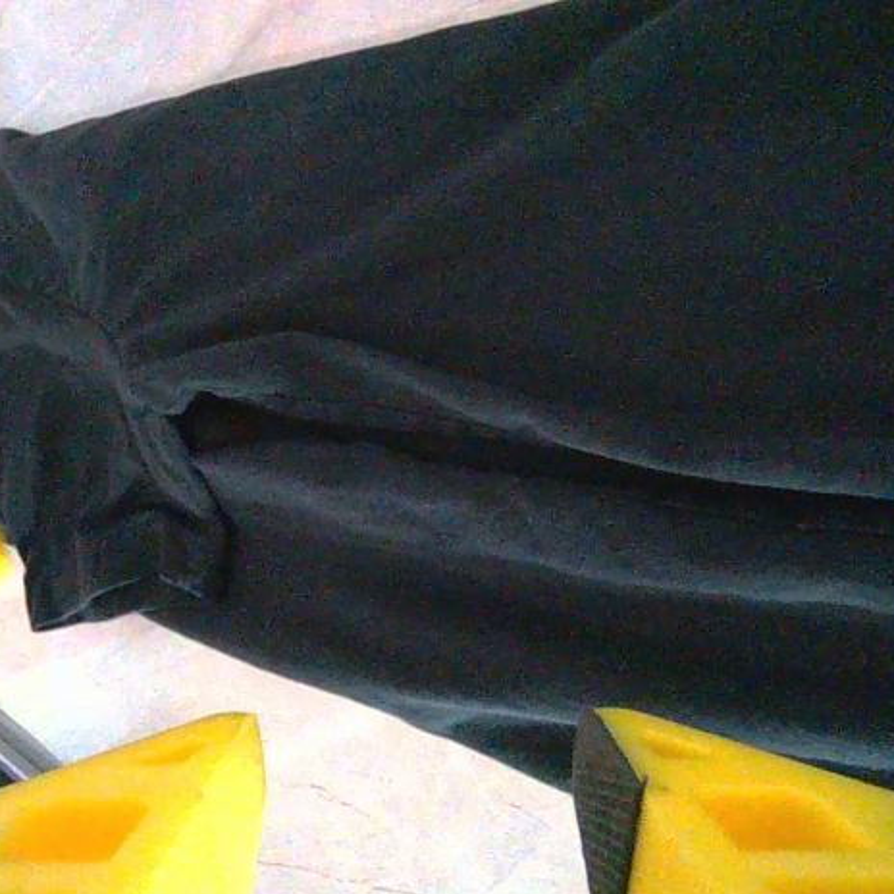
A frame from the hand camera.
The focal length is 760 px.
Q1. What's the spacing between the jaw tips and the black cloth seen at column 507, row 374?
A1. Roughly 14.7 cm

